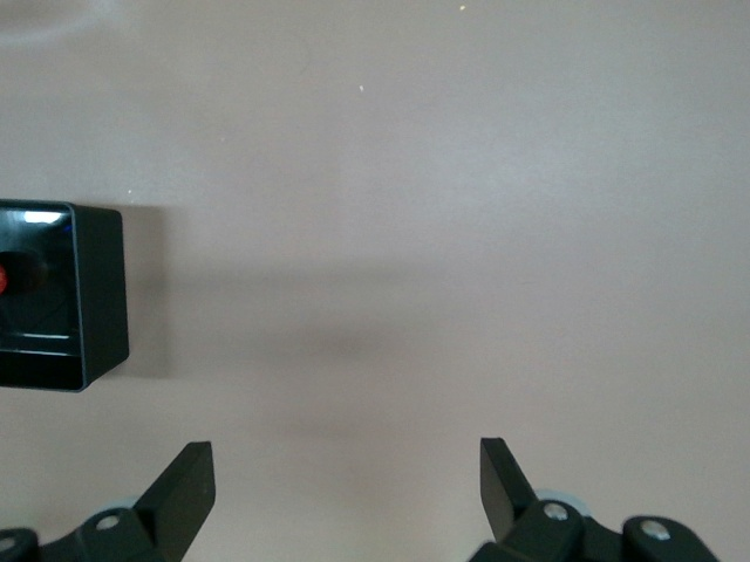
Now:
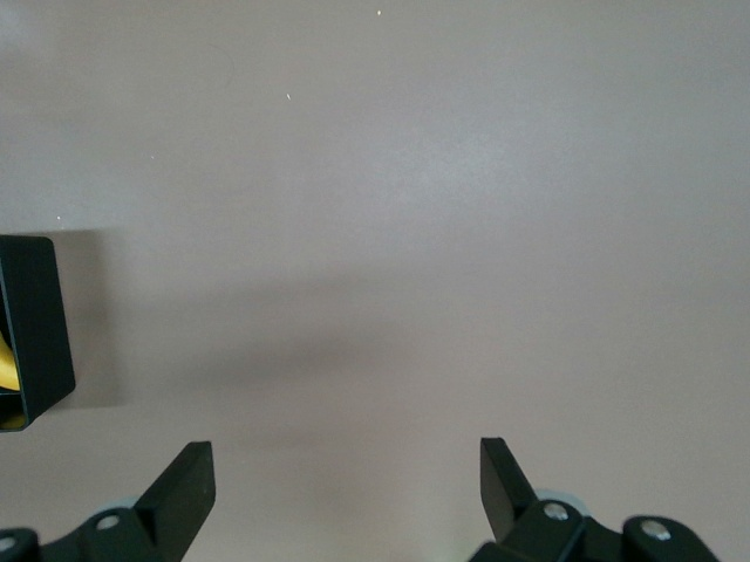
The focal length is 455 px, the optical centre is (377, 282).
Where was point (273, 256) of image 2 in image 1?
[330, 248]
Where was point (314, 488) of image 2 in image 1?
[347, 483]
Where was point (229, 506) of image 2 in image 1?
[262, 489]
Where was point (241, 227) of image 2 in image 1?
[302, 216]
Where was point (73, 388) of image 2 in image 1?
[126, 356]
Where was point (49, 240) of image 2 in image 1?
[119, 213]
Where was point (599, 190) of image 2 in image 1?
[678, 208]
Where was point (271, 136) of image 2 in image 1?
[339, 127]
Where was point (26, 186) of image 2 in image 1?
[102, 159]
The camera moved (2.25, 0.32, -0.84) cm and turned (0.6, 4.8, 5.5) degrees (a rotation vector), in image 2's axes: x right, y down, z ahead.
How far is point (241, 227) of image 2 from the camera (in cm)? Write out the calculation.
Match in image 1: (302, 216)
Lens distortion: small
Without the rotation = (302, 216) rotated by (-0.6, -4.8, -5.5) degrees = (256, 229)
Disparity in x = 256 − 241 = 15 px
Pixels from centre = 256 − 377 = -121 px
Depth = (focal length × move right − pixels from centre × move ahead) / disparity = (455 × 2.25 − (-121) × (-0.84)) / 15 = (1023.75 − 101.64) / 15 = 922.11 / 15 = 61.5 cm
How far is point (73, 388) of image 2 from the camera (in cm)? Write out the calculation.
Match in image 1: (126, 356)
Lens distortion: small
Without the rotation = (126, 356) rotated by (-0.6, -4.8, -5.5) degrees = (82, 392)
Disparity in x = 82 − 73 = 9 px, too small to triangulate
Estimated depth ≈ 62.9 cm
